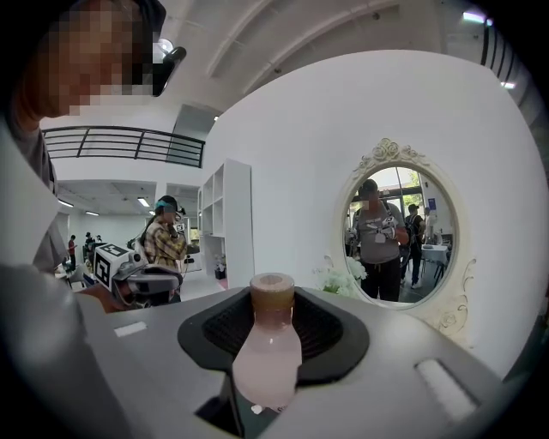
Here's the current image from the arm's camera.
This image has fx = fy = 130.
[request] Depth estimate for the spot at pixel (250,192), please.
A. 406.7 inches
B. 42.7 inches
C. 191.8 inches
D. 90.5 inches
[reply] B.
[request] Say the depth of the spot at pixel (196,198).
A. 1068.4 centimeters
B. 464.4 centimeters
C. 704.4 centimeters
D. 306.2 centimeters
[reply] D.
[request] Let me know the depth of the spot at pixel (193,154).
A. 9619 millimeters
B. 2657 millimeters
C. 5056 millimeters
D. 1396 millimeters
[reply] B.
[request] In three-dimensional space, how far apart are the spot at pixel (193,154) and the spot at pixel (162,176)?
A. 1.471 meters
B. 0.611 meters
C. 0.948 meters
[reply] C.
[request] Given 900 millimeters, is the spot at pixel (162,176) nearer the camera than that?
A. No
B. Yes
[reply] A.
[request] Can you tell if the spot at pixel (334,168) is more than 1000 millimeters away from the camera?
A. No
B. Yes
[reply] A.
